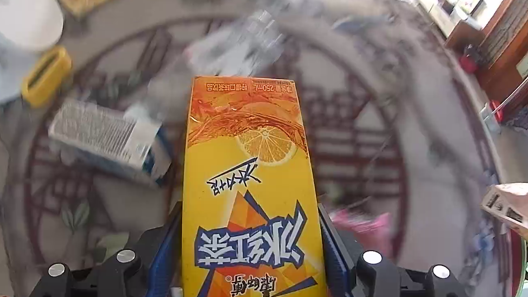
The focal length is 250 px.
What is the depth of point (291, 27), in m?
0.329
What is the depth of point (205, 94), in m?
0.126
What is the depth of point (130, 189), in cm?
20.7
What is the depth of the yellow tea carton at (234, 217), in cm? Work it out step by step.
True size ≈ 5.6 cm
Edge pixels: (182, 221), (319, 211)
Size in pixels = sqrt((319 - 182)^2 + (221 - 211)^2) = 137 px
Distance = focal length * true size / size in pixels = 250 * 5.6 / 137 = 10.2 cm
